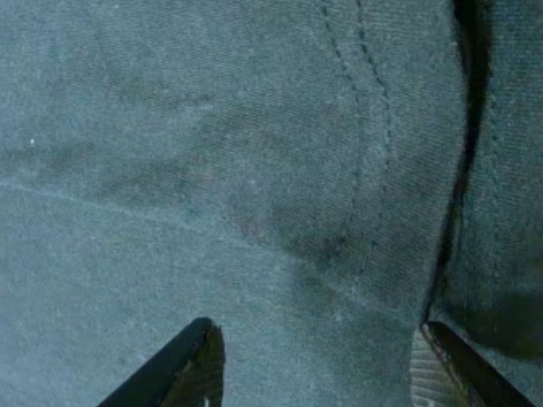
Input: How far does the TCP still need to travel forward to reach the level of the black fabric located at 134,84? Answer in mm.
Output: 51 millimeters
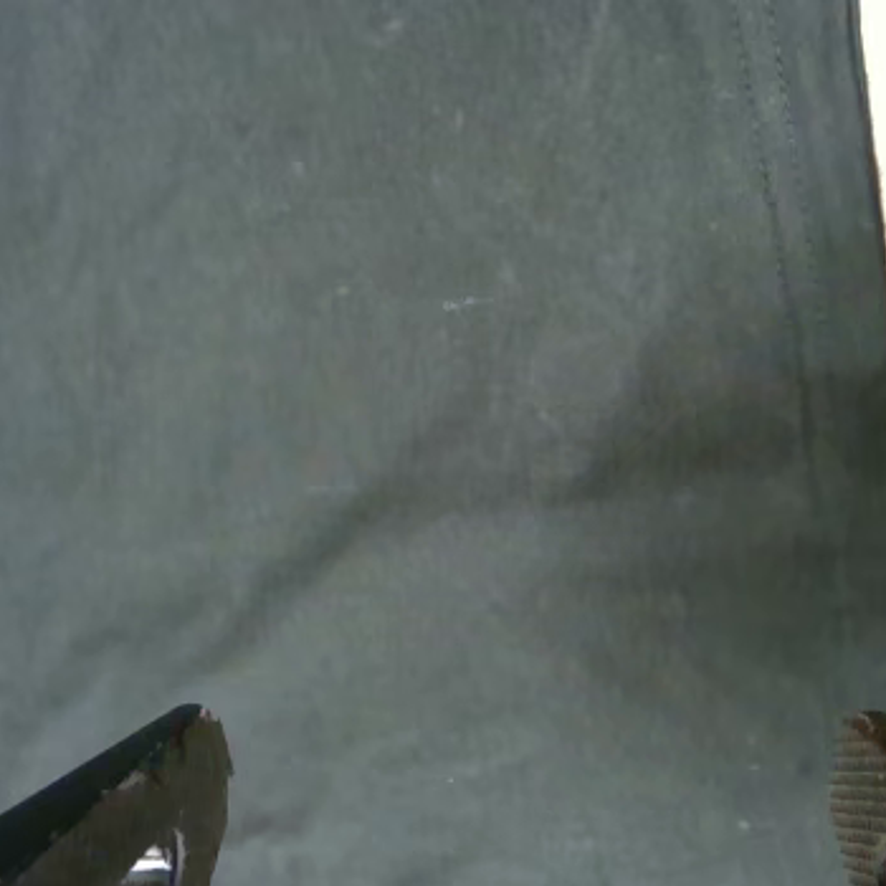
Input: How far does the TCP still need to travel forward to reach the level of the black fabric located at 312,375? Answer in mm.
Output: 129 millimeters
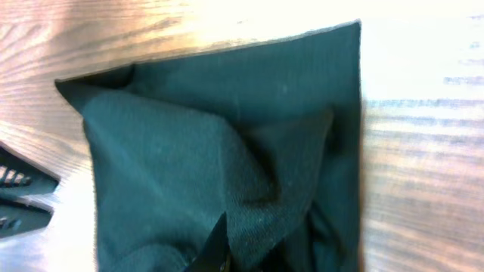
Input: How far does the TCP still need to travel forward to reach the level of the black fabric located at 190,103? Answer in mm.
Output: 112 millimeters
